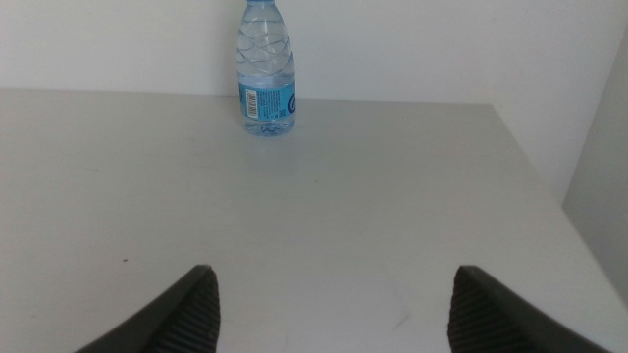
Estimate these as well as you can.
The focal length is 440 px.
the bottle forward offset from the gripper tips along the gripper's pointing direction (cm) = 40.1
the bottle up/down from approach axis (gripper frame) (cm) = up by 0.6
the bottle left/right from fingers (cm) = left by 5.9
